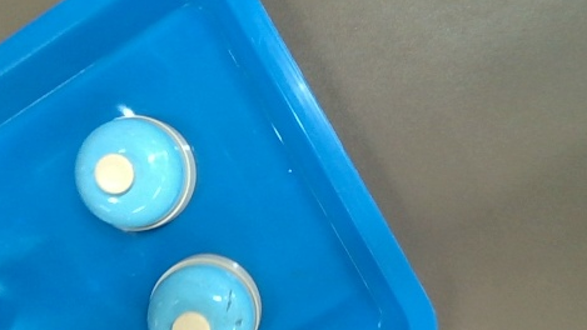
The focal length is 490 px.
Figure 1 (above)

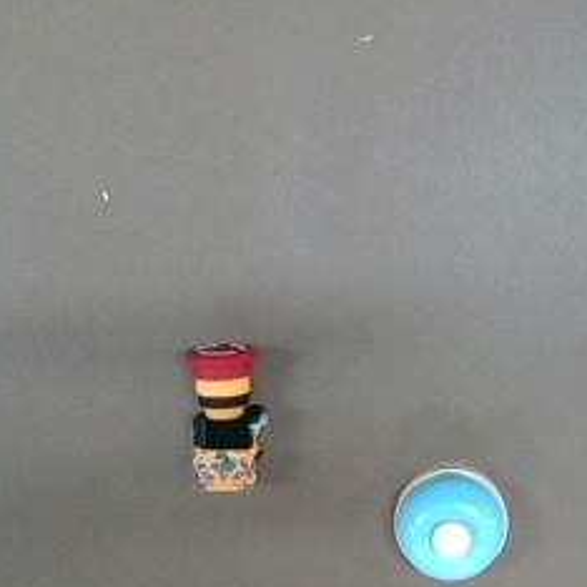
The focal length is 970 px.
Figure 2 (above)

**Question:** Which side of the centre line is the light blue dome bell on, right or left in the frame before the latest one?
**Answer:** left

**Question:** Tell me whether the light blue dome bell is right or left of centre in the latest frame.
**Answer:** right

